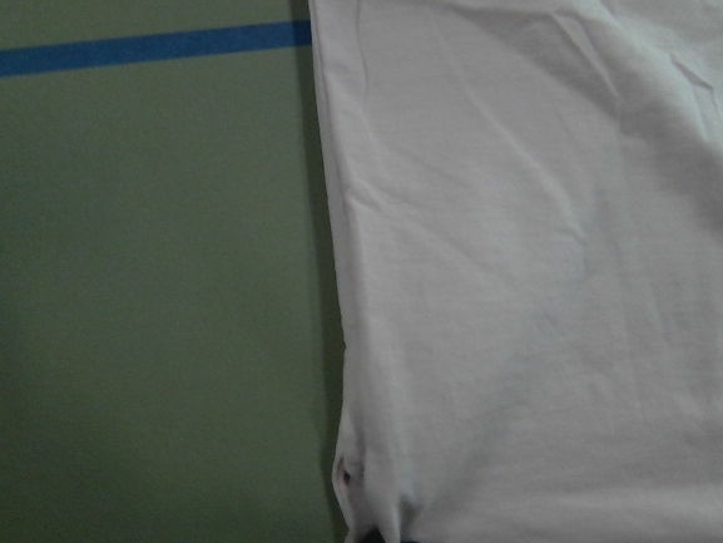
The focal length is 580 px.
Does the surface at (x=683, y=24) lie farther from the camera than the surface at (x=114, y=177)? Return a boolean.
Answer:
true
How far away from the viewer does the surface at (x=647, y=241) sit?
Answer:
191 mm
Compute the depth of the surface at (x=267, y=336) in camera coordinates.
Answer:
172 mm
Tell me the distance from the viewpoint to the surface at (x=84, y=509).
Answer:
155 mm
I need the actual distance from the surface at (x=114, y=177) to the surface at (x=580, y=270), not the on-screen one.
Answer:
150 mm
